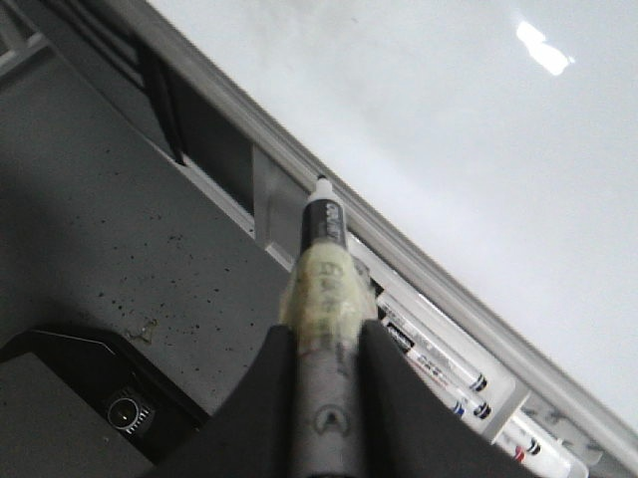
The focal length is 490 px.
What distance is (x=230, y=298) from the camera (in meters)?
1.072

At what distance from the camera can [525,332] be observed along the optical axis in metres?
0.250

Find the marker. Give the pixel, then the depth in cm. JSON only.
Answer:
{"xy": [321, 248], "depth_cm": 13.4}

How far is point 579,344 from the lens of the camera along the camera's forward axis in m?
0.240

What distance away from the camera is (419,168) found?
246 millimetres

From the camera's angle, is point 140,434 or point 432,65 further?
point 140,434

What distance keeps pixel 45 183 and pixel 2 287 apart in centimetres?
24.3

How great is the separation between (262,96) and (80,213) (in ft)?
3.205

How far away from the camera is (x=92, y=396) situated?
841mm

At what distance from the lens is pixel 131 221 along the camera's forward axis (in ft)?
3.630

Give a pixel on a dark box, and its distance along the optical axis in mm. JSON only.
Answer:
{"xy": [61, 399], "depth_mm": 758}

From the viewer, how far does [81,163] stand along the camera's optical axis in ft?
3.735

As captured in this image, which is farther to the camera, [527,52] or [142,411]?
[142,411]

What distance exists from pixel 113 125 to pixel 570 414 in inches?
45.85

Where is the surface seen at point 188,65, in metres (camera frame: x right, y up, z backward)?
(-0.078, 0.095, -0.286)

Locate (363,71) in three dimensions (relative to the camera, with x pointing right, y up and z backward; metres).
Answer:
(0.020, 0.078, -0.242)

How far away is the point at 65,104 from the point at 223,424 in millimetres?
1299

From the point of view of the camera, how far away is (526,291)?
9.54 inches

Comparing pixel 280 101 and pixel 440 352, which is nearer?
pixel 280 101
